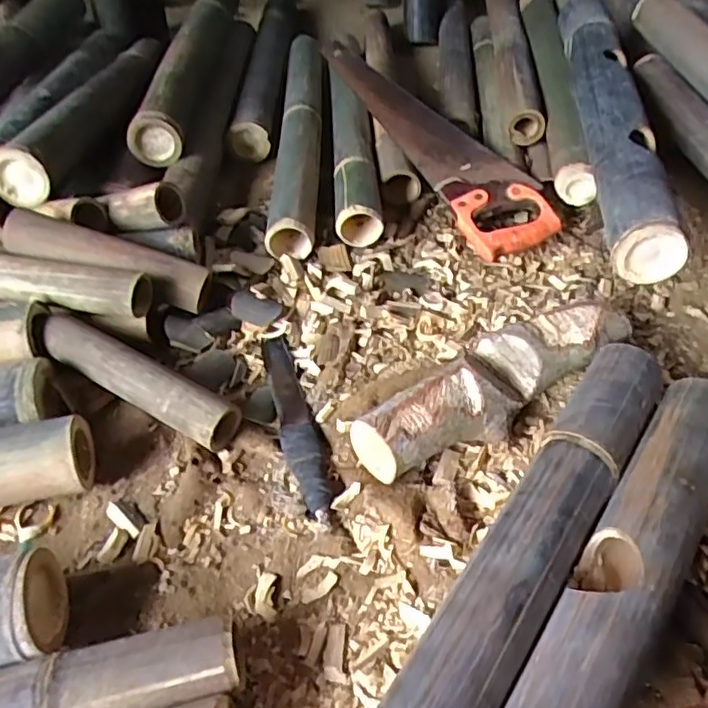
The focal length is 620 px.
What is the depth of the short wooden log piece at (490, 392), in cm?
64.9
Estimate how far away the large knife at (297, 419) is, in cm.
66.0
